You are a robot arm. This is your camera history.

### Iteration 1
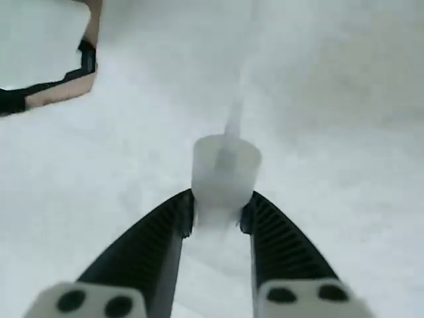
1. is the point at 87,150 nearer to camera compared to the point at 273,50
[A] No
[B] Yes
[A]
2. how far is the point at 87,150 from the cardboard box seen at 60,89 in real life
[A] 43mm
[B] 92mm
[A]

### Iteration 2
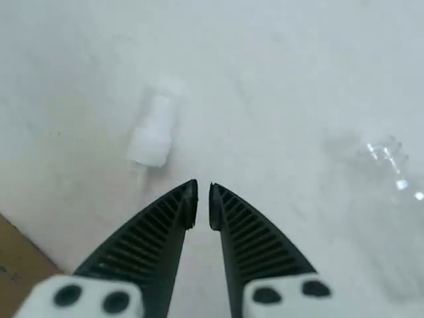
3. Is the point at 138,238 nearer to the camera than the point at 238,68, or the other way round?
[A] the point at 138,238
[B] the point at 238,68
[A]

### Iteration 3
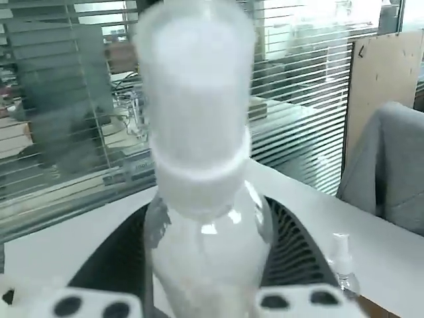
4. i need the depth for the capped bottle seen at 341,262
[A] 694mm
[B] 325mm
[B]
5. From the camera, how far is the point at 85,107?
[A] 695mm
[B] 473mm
[A]
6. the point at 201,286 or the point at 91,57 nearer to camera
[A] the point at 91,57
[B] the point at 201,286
[B]
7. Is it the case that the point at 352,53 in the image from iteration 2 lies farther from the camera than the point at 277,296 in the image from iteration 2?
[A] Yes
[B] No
[A]
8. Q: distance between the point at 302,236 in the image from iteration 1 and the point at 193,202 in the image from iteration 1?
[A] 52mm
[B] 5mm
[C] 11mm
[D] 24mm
[A]
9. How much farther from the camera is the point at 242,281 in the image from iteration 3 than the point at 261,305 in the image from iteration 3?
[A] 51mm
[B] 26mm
[B]
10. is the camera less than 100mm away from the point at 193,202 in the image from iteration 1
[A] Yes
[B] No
[B]
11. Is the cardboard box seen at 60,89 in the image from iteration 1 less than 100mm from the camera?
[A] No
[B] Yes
[A]
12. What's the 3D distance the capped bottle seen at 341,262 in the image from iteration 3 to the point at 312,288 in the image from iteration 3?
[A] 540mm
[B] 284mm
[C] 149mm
[B]
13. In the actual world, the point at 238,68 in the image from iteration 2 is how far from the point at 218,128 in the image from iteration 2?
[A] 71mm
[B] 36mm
[B]
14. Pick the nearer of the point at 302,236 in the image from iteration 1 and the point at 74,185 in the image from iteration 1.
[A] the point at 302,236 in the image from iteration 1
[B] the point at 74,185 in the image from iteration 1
[A]
